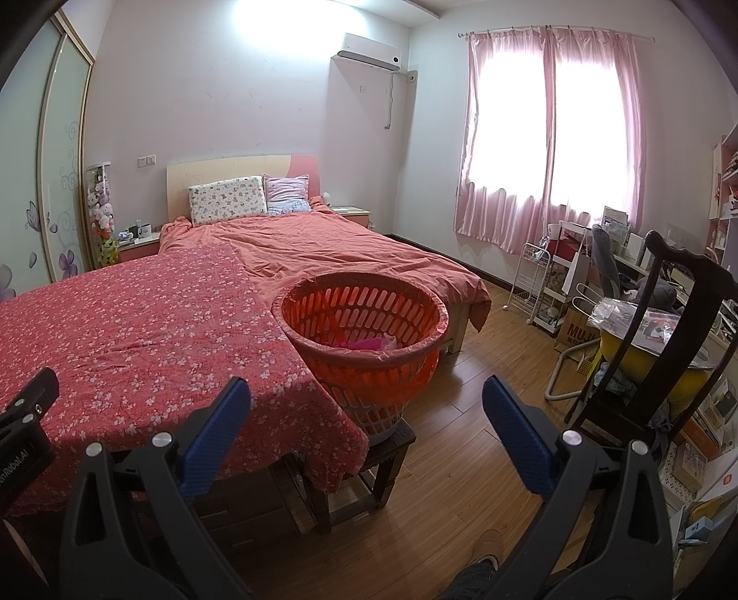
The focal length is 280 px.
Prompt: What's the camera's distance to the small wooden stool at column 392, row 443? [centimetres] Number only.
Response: 51.7

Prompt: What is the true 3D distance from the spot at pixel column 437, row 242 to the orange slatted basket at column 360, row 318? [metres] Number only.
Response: 2.651

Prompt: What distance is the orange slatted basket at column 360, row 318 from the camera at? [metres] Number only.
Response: 0.602

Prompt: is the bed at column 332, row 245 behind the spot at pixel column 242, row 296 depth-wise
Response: Yes.

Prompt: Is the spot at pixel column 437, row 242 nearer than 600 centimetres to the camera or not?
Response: Yes.

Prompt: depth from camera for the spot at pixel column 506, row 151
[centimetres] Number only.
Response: 205.7

